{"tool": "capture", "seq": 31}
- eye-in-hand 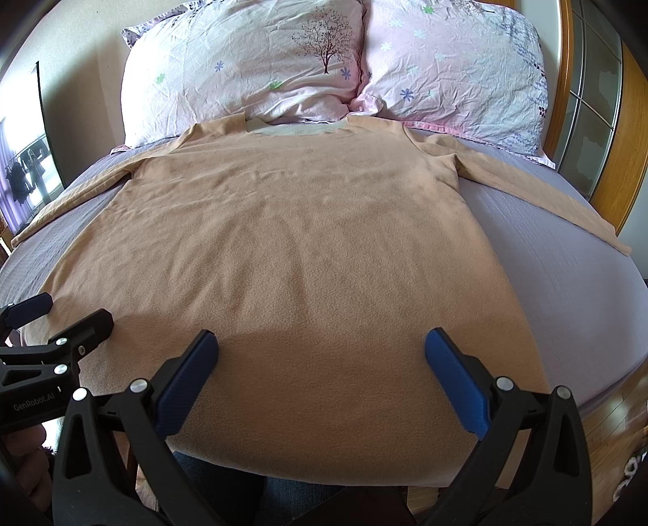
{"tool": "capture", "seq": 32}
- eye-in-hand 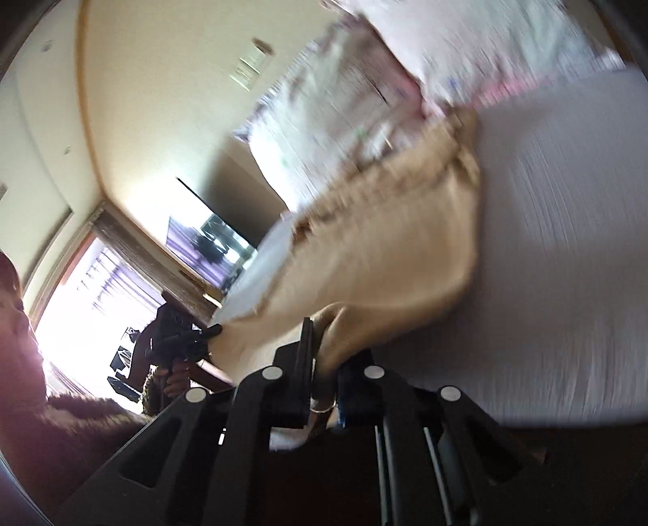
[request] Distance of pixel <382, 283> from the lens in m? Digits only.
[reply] 0.266
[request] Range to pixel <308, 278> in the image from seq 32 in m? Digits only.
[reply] 0.432
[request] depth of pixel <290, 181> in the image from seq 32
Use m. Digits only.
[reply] 0.657
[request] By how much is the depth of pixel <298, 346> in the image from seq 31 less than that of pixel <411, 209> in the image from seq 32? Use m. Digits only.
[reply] 0.195
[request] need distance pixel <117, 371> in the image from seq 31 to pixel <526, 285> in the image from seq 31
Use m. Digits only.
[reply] 0.271
